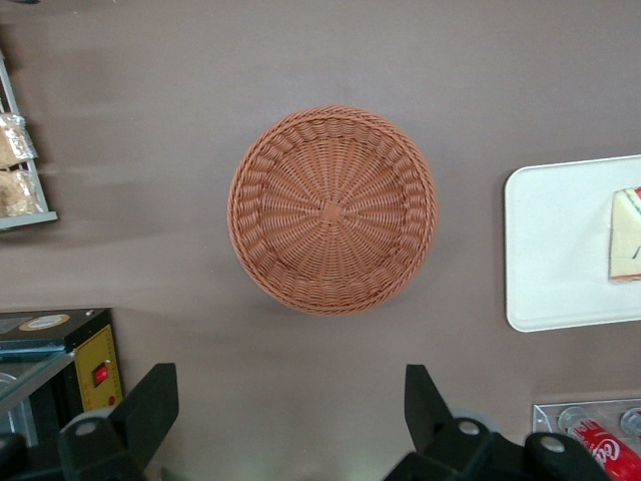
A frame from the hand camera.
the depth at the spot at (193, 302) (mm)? roughly 625 millimeters
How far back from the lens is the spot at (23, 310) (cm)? roughly 62.5 centimeters
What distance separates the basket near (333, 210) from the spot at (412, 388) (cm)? roughly 46.6 centimeters
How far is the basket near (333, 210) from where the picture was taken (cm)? roughly 58.9 centimeters
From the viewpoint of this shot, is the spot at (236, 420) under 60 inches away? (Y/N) Y
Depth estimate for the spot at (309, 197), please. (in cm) roughly 58.5 centimeters
